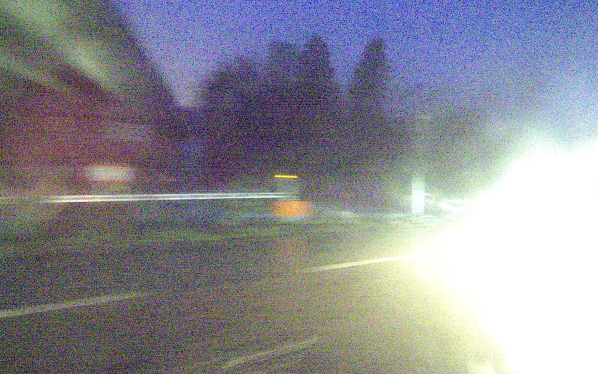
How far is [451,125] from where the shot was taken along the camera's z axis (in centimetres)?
3081

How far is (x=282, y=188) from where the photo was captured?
1110 centimetres

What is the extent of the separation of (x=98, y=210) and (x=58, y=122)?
796 centimetres

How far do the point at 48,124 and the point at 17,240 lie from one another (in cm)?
1311

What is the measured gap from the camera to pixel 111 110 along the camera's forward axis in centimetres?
1874

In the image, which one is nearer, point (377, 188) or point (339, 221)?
point (339, 221)

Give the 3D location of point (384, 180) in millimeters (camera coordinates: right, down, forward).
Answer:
(5441, -560, 20048)

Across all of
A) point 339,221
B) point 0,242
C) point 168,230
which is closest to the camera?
point 0,242

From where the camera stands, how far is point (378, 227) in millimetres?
11966

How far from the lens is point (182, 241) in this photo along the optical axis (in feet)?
29.6

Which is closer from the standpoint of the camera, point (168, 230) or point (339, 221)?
point (168, 230)

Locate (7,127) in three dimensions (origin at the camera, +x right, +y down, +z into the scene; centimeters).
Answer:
(-1563, -313, 1634)

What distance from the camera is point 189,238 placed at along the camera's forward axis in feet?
29.9

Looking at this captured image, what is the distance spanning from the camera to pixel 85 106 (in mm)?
18101

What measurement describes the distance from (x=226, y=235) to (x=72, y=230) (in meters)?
4.58

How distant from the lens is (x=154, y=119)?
21.0 metres

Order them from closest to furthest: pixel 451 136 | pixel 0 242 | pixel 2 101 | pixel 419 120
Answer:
1. pixel 0 242
2. pixel 419 120
3. pixel 2 101
4. pixel 451 136

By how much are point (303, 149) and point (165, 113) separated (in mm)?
11984

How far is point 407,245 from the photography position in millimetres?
7461

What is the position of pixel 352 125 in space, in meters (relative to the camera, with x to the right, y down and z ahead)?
(3.94, -4.73, 23.57)

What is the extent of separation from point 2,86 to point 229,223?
46.3 feet

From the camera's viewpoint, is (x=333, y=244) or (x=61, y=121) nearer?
(x=333, y=244)

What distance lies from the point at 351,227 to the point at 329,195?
5949 millimetres
